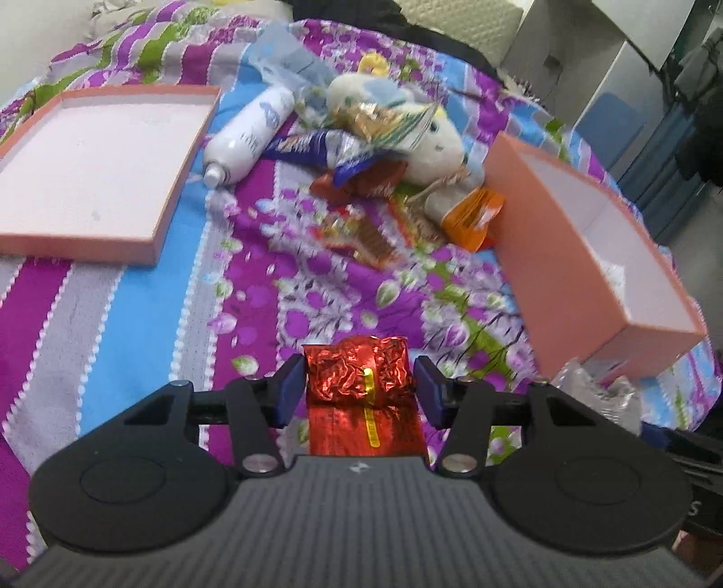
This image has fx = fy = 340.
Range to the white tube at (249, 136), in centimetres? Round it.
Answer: 34
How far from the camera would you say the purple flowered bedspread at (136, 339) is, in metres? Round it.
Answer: 0.20
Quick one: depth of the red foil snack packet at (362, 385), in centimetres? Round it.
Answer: 14
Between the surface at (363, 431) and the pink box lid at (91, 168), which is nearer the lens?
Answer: surface at (363, 431)
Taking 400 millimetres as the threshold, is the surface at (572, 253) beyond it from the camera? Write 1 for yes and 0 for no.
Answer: 0
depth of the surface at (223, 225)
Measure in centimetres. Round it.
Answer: 30
